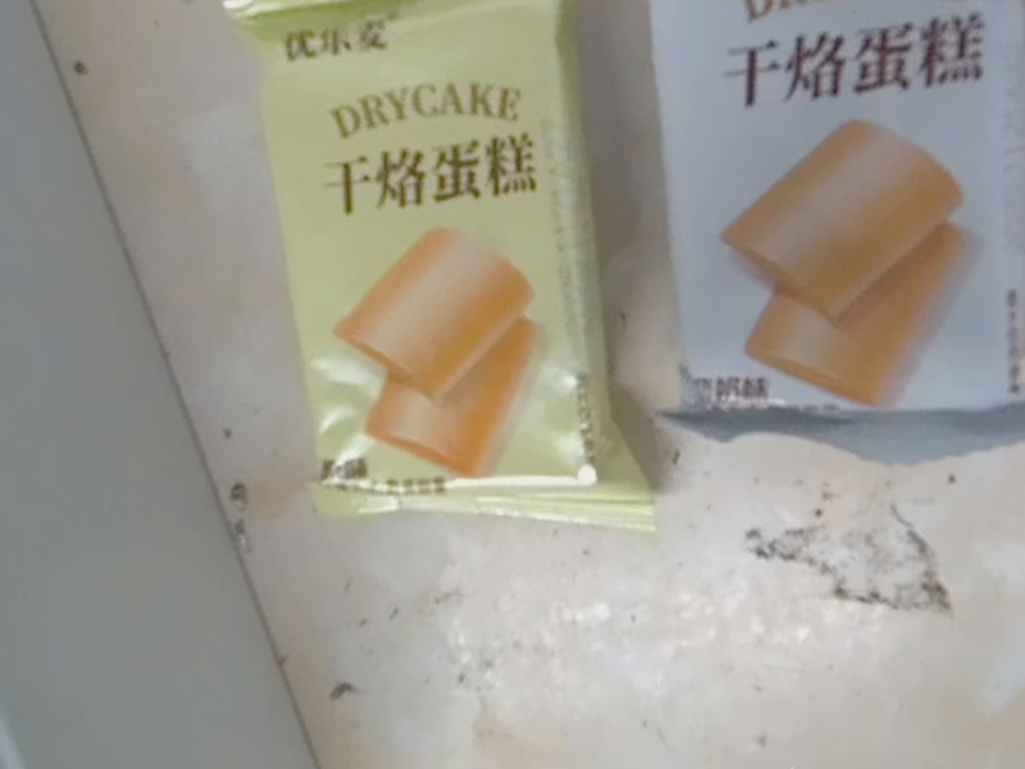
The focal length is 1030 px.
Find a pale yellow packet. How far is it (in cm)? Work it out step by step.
Position in the image: (421, 86)
Edge pixels: (282, 232), (587, 204)
Apparent span = sqrt((587 - 282)^2 + (232 - 204)^2) = 306 px
Physical span ≈ 4.4 cm
Distance = focal length * physical span / apparent span = 1030 * 4.4 / 306 = 14.8 cm
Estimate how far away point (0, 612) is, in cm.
13.2
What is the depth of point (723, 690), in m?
0.16
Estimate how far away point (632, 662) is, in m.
0.17
